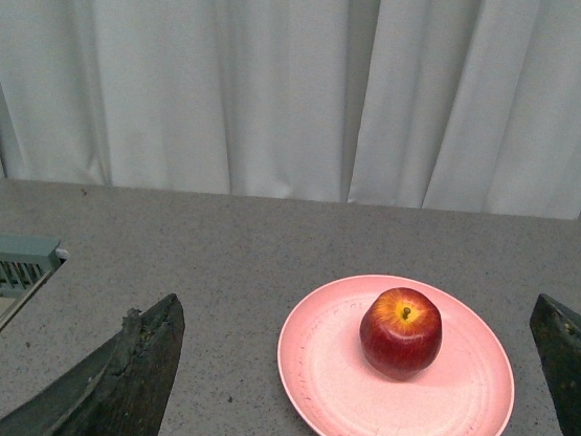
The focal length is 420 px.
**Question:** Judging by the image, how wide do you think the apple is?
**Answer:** around 75 mm

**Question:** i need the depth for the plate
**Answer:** around 395 mm

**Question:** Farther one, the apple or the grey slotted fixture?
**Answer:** the grey slotted fixture

